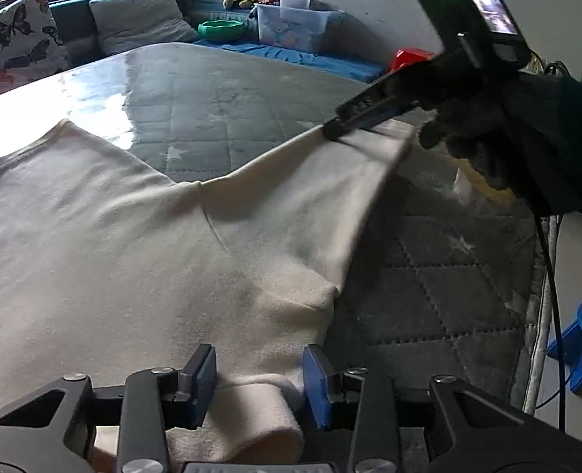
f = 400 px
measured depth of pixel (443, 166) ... 0.365m.
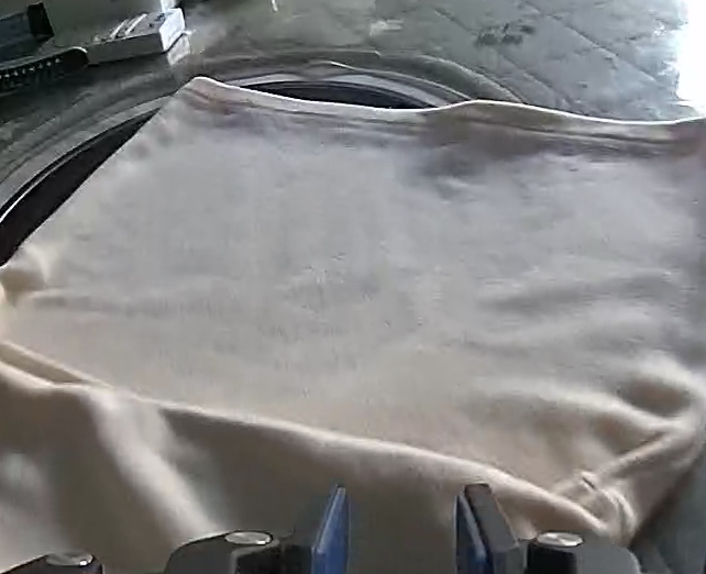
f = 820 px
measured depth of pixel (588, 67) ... 0.398m.
